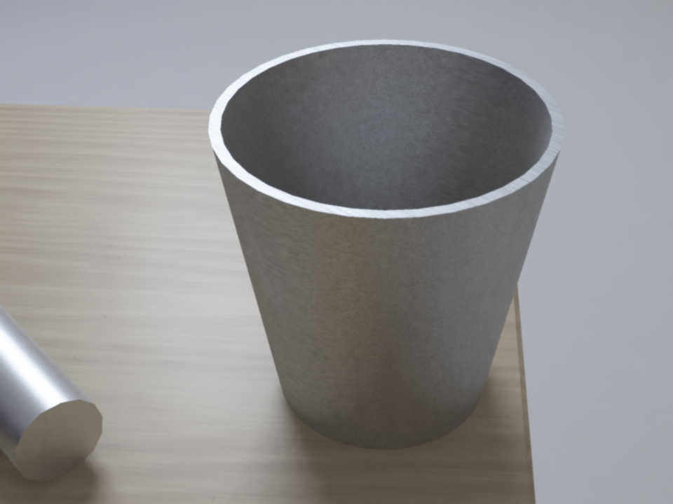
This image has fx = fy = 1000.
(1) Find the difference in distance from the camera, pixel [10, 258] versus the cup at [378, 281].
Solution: roughly 12.8 centimetres
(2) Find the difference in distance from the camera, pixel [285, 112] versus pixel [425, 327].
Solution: roughly 4.0 centimetres
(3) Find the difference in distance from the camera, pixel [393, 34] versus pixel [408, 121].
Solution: roughly 229.2 centimetres
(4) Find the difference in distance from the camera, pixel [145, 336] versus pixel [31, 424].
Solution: roughly 6.4 centimetres
